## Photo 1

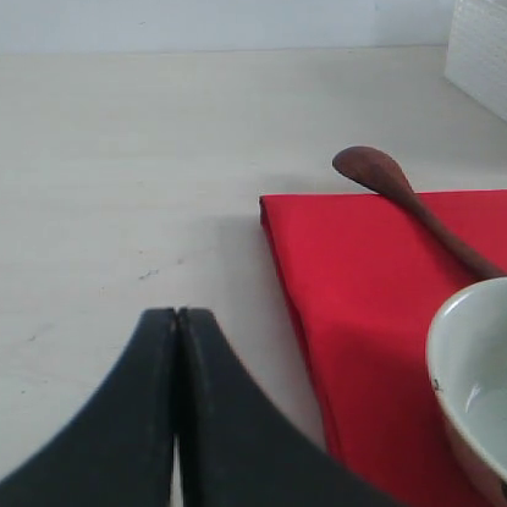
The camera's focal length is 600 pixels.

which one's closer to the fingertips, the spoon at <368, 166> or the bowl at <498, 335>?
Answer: bowl
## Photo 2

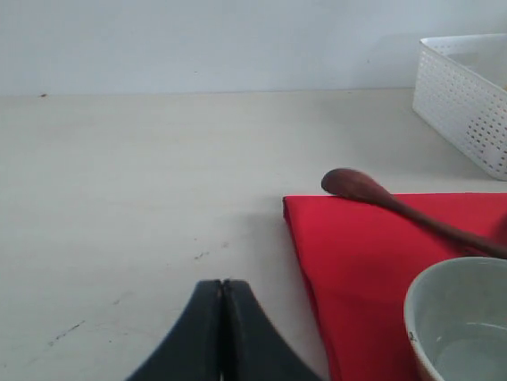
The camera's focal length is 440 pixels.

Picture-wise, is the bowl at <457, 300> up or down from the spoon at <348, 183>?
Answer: down
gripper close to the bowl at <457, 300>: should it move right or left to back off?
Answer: left
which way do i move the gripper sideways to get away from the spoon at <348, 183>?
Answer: left
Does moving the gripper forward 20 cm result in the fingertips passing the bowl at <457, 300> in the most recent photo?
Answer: yes
